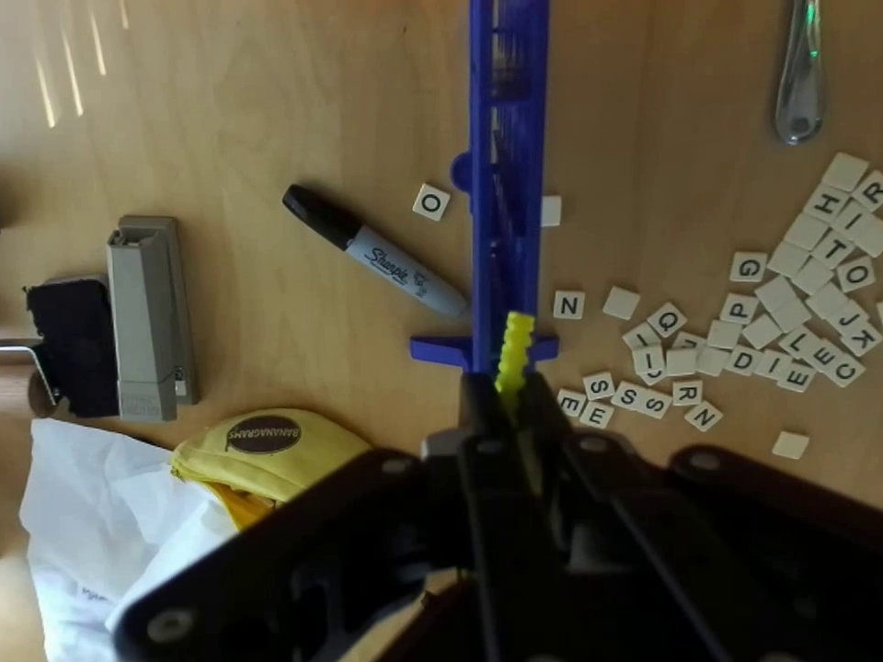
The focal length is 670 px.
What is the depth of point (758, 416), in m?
0.464
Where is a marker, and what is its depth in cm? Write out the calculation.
Pixel: (334, 222)
Opposite edges: (287, 190), (462, 313)
Size in pixels = √((462 - 287)² + (313 - 190)²) = 214 px
Real size ≈ 13.6 cm
Depth = focal length · real size / size in pixels = 670 · 13.6 / 214 = 42.6 cm
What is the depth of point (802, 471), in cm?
47.8
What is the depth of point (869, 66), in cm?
36.9
